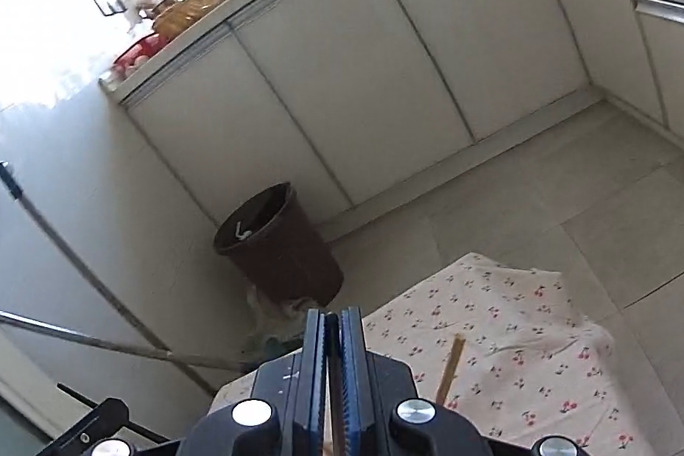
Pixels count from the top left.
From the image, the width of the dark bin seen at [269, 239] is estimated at 216 millimeters.
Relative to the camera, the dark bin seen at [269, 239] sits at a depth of 1077 millimeters.
